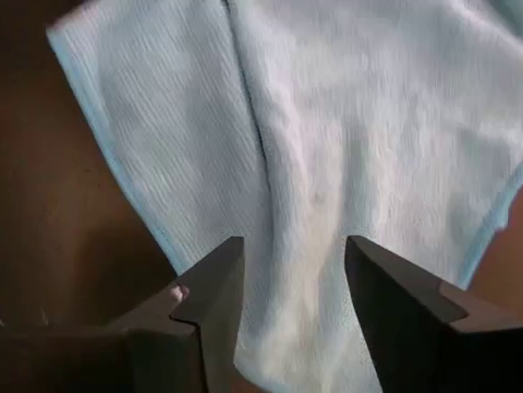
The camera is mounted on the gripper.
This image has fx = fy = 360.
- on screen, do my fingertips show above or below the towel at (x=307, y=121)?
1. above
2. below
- 2.
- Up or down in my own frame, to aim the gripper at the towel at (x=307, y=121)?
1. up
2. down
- 1.
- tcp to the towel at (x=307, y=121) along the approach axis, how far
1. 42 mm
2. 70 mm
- 2.
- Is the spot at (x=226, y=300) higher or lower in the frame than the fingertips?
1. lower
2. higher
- 1.
